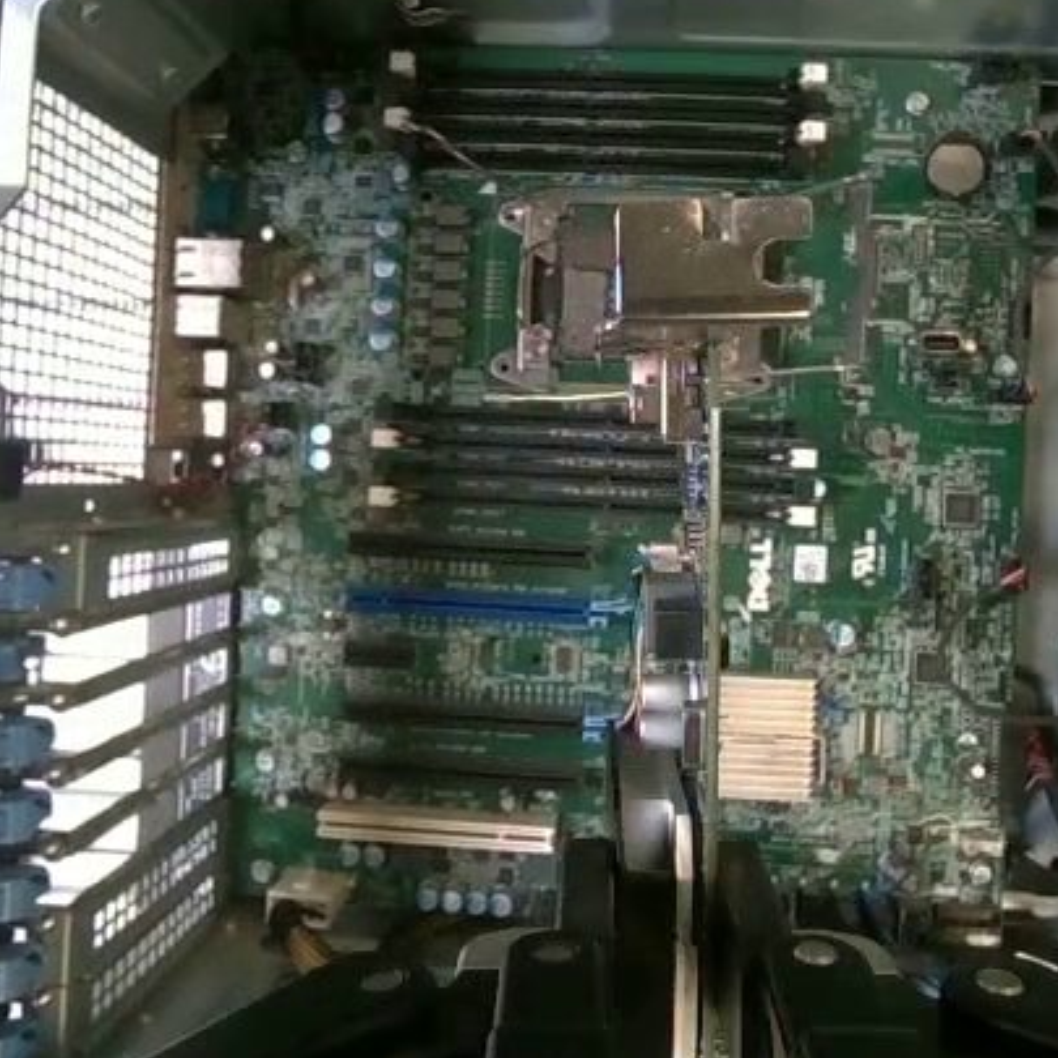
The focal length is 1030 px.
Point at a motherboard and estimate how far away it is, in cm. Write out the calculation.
Position in the image: (468, 453)
Edges: (237, 479), (1018, 494)
Apparent size = √((1018 − 237)² + (494 − 479)²) = 781 px
Real size ≈ 28.5 cm
Depth = focal length × real size / apparent size = 1030 × 28.5 / 781 = 37.6 cm
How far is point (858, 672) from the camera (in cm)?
37.0
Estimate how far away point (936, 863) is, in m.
0.368
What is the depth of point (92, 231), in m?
0.307
